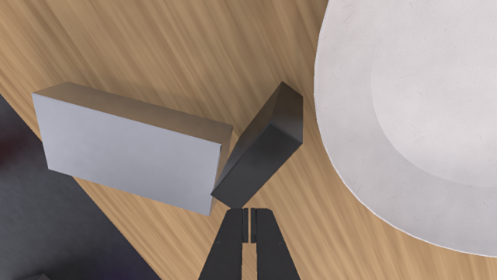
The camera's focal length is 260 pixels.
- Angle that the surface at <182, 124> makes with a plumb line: 0 degrees
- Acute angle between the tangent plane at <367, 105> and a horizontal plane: 26 degrees
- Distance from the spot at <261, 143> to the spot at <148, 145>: 10.3 centimeters
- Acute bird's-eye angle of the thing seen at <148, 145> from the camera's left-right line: 11 degrees
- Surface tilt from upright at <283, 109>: 0 degrees
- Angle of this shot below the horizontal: 61 degrees
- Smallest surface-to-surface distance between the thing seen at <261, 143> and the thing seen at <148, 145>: 0.6 centimeters
